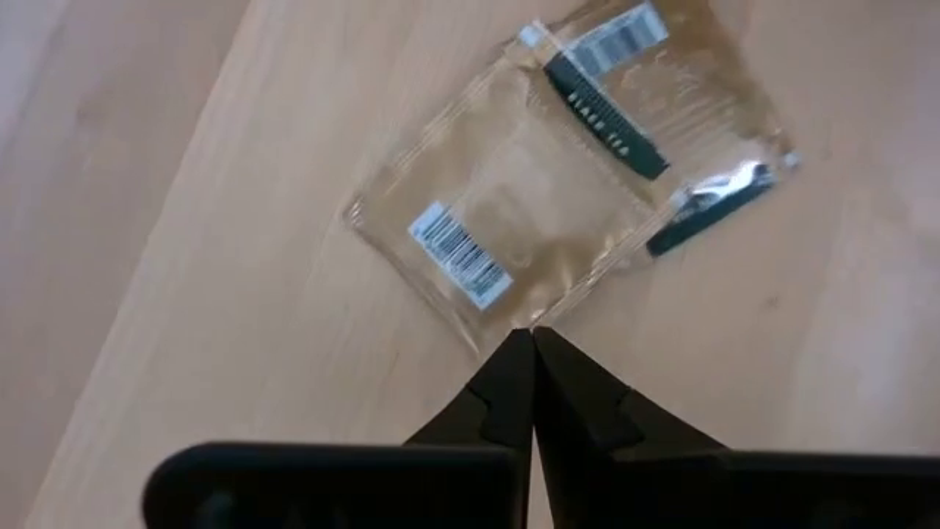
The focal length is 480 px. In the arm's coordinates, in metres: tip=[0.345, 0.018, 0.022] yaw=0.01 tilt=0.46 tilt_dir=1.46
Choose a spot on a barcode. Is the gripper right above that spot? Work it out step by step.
Barcode: at (464, 262)
Going straight down, the gripper lands at: (504, 345)
Gap right in the image: about -0.012 m
Gap up in the image: about 0.024 m
Image right, in the arm's axes = (cos(yaw), sin(yaw)) = (cos(0.01), sin(0.01)) = (1.000, 0.010)
Image up, in the arm's axes = (-sin(yaw), cos(yaw)) = (-0.010, 1.000)
Move = gap right * image right + gap up * image up = -0.012 * (1.000, 0.010) + 0.024 * (-0.010, 1.000) = (-0.012, 0.024) m
Goal = tip + move = (0.345, 0.018) + (-0.012, 0.024) = (0.333, 0.042) m
Distance to move = sqrt((-0.012)^2 + 0.024^2) = 0.027 m
Lined up (within 0.02 m)? 0.027 >= 0.02, so no
